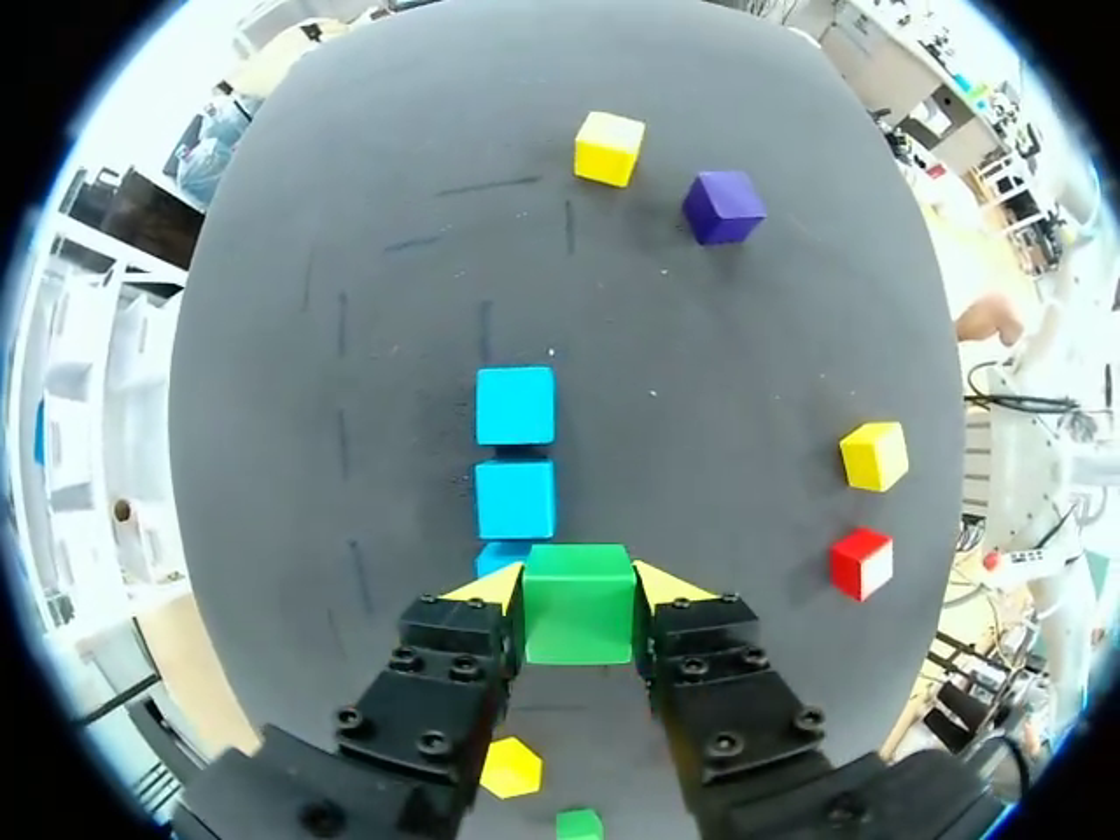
How wide does the hand have to open to take the blue cube at (515, 398)? Answer: 1.2 inches
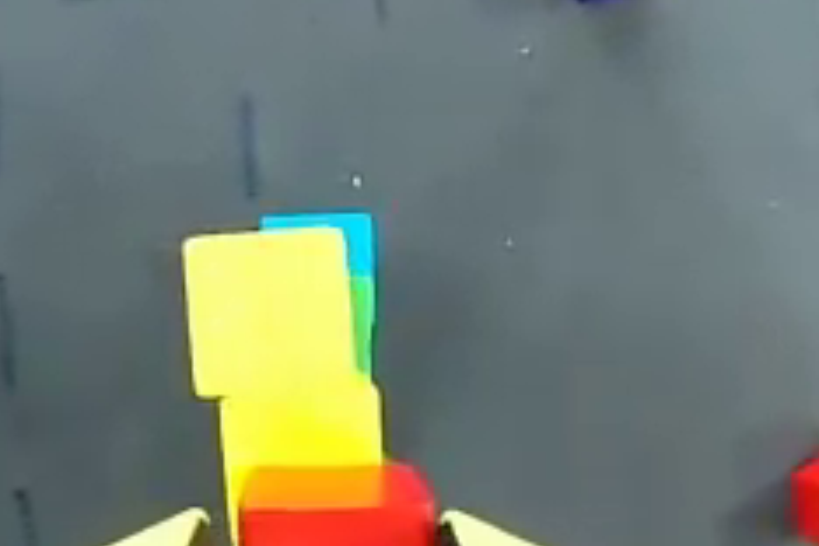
How wide does the hand have to open to take the yellow cube at (267, 295)? Answer: 1.2 inches
